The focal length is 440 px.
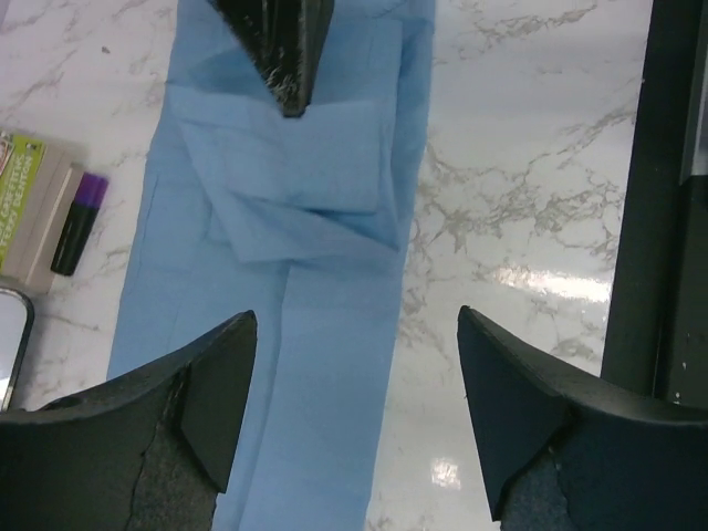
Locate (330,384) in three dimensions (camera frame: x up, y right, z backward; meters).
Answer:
(-0.093, -0.024, -0.345)

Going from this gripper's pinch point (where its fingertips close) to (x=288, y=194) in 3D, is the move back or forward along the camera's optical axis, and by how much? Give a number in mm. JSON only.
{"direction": "forward", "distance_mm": 136}

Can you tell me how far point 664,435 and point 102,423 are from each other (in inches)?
2.86

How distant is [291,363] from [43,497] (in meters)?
0.306

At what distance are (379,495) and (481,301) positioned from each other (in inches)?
6.43

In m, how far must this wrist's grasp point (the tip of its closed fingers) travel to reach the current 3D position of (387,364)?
0.196

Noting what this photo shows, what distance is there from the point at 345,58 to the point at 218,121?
0.129 metres

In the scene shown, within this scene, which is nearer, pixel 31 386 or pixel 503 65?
pixel 503 65

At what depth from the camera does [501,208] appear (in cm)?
33.4

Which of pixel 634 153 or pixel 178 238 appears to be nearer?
pixel 634 153

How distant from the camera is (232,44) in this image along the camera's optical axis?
1.335ft

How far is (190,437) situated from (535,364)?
0.248ft

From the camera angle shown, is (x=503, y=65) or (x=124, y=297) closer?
(x=503, y=65)

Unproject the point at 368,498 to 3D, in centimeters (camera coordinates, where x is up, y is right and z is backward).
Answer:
(-17.3, 0.6, -32.3)

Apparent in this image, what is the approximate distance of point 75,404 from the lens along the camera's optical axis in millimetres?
73

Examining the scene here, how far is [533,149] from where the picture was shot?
0.335 m

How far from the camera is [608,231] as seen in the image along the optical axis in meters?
0.311

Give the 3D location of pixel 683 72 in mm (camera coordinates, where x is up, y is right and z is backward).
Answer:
(145, 240, -320)

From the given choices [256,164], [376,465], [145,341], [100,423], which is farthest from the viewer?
[145,341]

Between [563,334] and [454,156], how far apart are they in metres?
0.160

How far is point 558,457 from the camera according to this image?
74 mm

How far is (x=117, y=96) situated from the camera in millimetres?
458

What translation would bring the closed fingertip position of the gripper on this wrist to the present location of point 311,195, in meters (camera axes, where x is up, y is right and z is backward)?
(0.064, -0.029, -0.126)

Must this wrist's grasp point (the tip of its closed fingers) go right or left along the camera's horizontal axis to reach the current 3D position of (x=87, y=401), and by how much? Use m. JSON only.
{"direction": "left", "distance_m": 0.046}

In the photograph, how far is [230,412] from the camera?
0.119 meters

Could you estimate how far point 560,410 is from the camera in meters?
0.073

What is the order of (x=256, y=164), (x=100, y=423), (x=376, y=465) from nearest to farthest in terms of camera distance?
(x=100, y=423)
(x=256, y=164)
(x=376, y=465)
